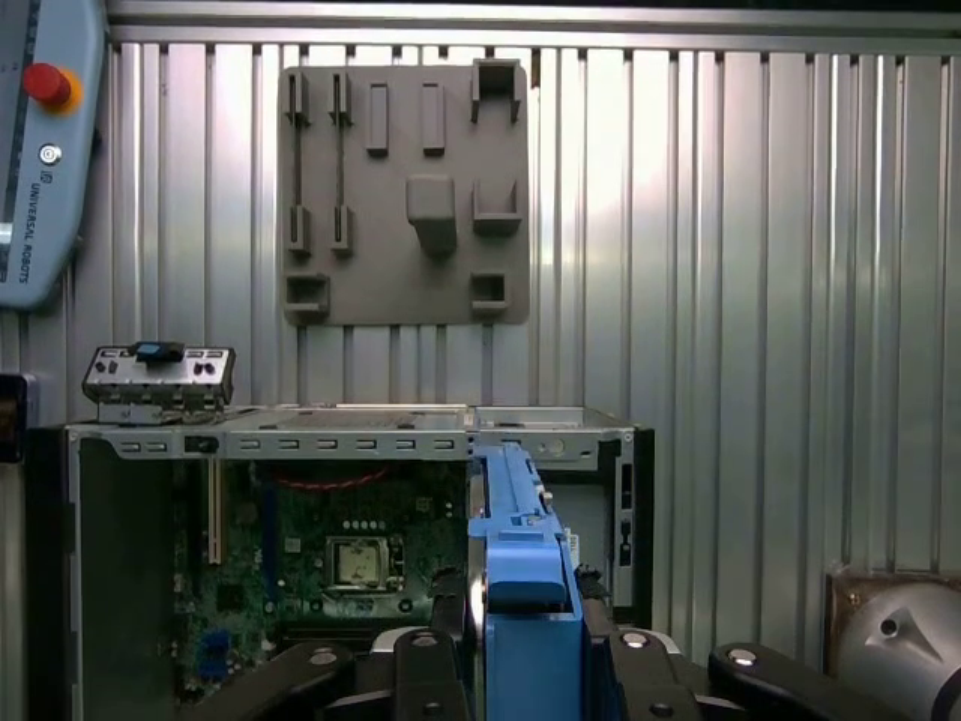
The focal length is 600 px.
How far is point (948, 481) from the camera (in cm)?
52.3
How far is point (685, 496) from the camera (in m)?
0.516
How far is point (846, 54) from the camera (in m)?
0.515
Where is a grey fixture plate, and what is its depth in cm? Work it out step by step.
Location: (407, 287)
Opposite edges: (403, 65), (403, 323)
Span in the image = 323 - 65 = 258 px
True span ~ 21.8 cm
Depth = focal length * true span / span in the image = 600 * 21.8 / 258 = 50.7 cm
